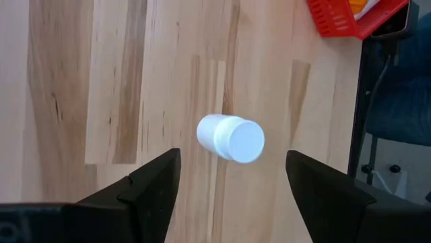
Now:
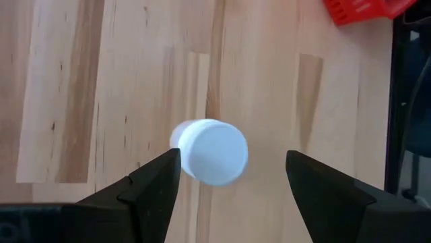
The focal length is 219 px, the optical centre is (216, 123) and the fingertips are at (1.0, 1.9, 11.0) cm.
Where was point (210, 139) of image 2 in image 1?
[241, 133]
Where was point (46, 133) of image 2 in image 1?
[104, 126]
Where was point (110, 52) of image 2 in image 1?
[151, 61]
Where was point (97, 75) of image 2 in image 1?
[142, 79]
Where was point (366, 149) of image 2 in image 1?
[338, 134]
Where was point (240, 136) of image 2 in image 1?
[260, 130]
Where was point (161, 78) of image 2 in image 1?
[189, 81]
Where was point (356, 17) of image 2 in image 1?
[336, 33]
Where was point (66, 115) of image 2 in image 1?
[119, 111]
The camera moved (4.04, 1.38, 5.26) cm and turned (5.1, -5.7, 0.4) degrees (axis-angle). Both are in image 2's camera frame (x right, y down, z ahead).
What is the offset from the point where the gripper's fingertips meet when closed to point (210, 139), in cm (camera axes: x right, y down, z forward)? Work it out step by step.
Same point in image 1: (241, 133)
Lens distortion: small
Without the rotation = (241, 133) rotated by (-5.1, 5.7, -0.4) degrees = (264, 153)
Disparity in x = 264 − 210 = 54 px
Pixels from centre = 264 − 216 = 48 px
Depth = (focal length × move right − pixels from centre × move ahead) / disparity = (219 × 4.04 − 48 × 5.26) / 54 = (884.76 − 252.48) / 54 = 632.28 / 54 = 11.7 cm
Right of the camera = (x − centre x) × depth / focal length = (210 − 216) × 11.7 / 219 = -0.3 cm
Down from the camera = (y − centre y) × depth / focal length = (139 − 123) × 11.7 / 219 = 0.9 cm
From the fingertips = (right, down, depth) − fingertips = (-0.3, 0.9, 11.7) − (1.0, 1.9, 11.0) = (-1.3, -1.0, 0.7) cm
Would closing now pinch that exact spot? maybe
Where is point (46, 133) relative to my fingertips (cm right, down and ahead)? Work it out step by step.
Same point in image 1: (104, 126)
Lens distortion: small
Without the rotation = (104, 126) rotated by (-5.1, 5.7, -0.4) degrees = (130, 146)
Disparity in x = 130 − 46 = 84 px
Pixels from centre = 130 − 216 = -86 px
Depth = (focal length × move right − pixels from centre × move ahead) / disparity = (219 × 4.04 − (-86) × 5.26) / 84 = (884.76 − (-452.36)) / 84 = 1337.12 / 84 = 15.9 cm
Right of the camera ≈ -12.6 cm
Down from the camera ≈ 0.7 cm
From the fingertips = (right, down, depth) − fingertips = (-12.6, 0.7, 15.9) − (1.0, 1.9, 11.0) = (-13.6, -1.2, 4.9) cm
Would closing now pinch that exact spot? no
